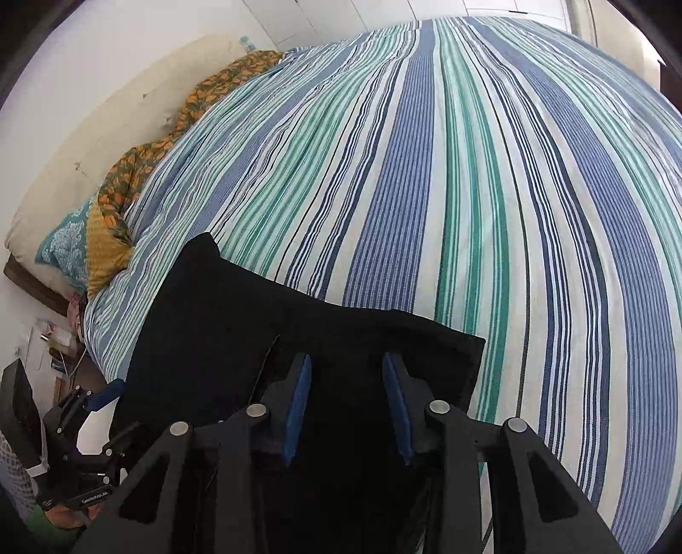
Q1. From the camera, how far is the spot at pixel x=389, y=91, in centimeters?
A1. Maybe 31.4 centimeters.

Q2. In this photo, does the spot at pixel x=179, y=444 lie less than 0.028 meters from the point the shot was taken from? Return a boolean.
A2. False

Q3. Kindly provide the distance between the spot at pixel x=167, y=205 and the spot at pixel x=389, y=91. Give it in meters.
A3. I'd say 0.550 meters.

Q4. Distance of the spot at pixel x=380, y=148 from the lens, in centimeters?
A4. 25.8 centimeters or so.

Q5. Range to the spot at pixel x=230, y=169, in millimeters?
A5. Maybe 410 millimeters.

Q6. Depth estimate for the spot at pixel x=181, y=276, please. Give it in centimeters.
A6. The spot at pixel x=181, y=276 sits about 23.2 centimeters away.

